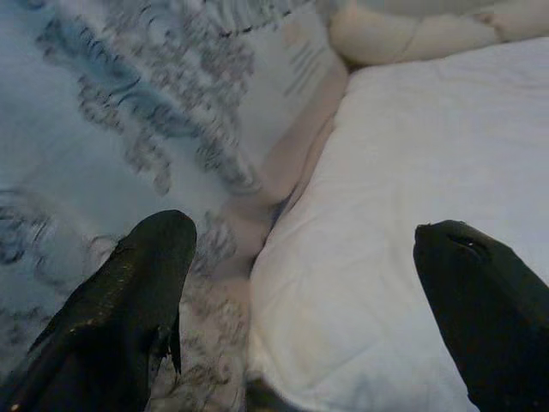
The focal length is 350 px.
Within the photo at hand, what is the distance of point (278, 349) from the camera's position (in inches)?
14.00

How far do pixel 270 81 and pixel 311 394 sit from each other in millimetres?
493

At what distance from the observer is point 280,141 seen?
2.023 feet

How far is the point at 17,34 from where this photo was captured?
24.2 cm

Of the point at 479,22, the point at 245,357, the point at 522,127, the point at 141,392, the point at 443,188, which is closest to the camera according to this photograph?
the point at 141,392

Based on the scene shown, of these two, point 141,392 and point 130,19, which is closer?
point 141,392

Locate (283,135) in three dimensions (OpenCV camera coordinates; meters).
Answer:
(0.011, -0.131, 0.632)

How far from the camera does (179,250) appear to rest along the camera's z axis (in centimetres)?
9.0

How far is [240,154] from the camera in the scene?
1.511 feet

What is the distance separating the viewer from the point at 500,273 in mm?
69

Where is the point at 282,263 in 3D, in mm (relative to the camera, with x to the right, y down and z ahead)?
(7, 71, 451)

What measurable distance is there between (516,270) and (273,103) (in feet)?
1.890

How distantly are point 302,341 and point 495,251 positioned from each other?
0.308 m

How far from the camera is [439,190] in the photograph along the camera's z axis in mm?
496

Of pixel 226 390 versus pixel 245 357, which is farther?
pixel 245 357

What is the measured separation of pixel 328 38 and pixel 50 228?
1.014 meters

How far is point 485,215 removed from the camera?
43.4 cm

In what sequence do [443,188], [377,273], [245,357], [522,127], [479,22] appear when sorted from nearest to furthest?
[245,357] < [377,273] < [443,188] < [522,127] < [479,22]

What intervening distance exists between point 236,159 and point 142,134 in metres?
0.143

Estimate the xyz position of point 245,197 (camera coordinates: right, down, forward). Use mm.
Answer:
(-43, -13, 476)

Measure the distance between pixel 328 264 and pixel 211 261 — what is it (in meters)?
0.140

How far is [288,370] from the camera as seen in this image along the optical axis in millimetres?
341

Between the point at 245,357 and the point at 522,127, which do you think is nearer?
the point at 245,357
